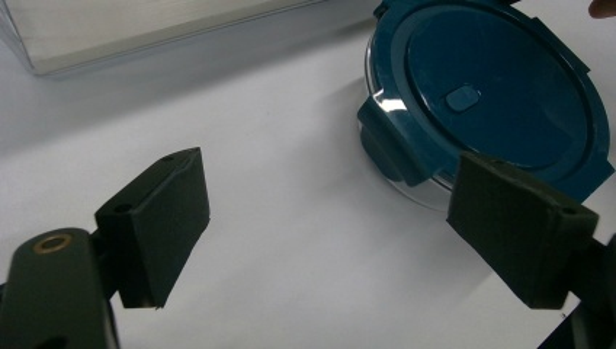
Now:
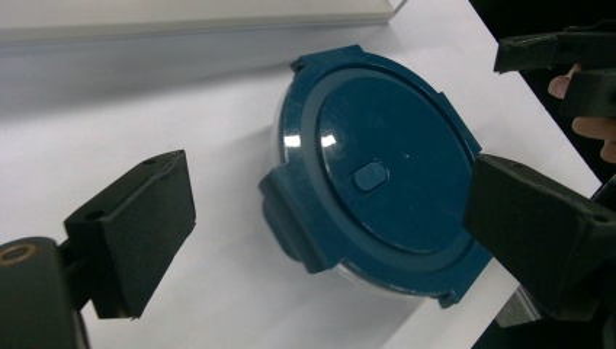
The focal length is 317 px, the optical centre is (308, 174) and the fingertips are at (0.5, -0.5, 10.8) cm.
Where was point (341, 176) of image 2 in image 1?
[433, 100]
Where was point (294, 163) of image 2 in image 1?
[388, 89]
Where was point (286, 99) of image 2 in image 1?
[374, 38]
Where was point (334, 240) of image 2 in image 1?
[432, 152]
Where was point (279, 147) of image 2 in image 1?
[373, 78]
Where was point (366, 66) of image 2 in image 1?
[448, 1]
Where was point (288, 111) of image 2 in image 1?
[377, 48]
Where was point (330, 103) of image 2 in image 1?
[416, 39]
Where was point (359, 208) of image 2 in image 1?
[454, 127]
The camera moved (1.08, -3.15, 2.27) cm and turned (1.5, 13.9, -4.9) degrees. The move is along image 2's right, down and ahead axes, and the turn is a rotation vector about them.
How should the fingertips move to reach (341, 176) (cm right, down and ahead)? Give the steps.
Same point in image 1: (433, 100)
Lens distortion: small
With the camera's turn undone = (433, 100) rotated by (-1.5, -13.9, 4.9) degrees = (355, 120)
Disparity in y = 120 - 176 = -56 px
Pixels from centre = 120 - 174 = -54 px
Depth = (focal length * move down - pixels from centre * move ahead) / disparity = (317 * (-3.15) - (-54) * 2.27) / (-56) = (-998.55 - (-122.58)) / (-56) = -875.97 / (-56) = 15.6 cm
Right of the camera = (x - centre x) * depth / focal length = (341 - 308) * 15.6 / 317 = 1.6 cm
Down from the camera = (y - centre y) * depth / focal length = (176 - 174) * 15.6 / 317 = 0.1 cm
Offset = (right, down, depth) - fingertips = (1.6, 0.1, 15.6) - (0.5, -0.5, 10.8) = (1.1, 0.6, 4.8) cm
Would the fingertips close on that exact spot? no
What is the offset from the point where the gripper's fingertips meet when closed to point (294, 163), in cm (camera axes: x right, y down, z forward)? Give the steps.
Same point in image 1: (388, 89)
Lens distortion: small
With the camera's turn undone = (388, 89) rotated by (-1.5, -13.9, 4.9) degrees = (316, 104)
Disparity in y = 104 - 163 = -59 px
Pixels from centre = 104 - 174 = -70 px
Depth = (focal length * move down - pixels from centre * move ahead) / disparity = (317 * (-3.15) - (-70) * 2.27) / (-59) = (-998.55 - (-158.9)) / (-59) = -839.65 / (-59) = 14.2 cm
Right of the camera = (x - centre x) * depth / focal length = (294 - 308) * 14.2 / 317 = -0.6 cm
Down from the camera = (y - centre y) * depth / focal length = (163 - 174) * 14.2 / 317 = -0.5 cm
Offset = (right, down, depth) - fingertips = (-0.6, -0.5, 14.2) - (0.5, -0.5, 10.8) = (-1.1, 0.0, 3.4) cm
Would the fingertips close on that exact spot? no
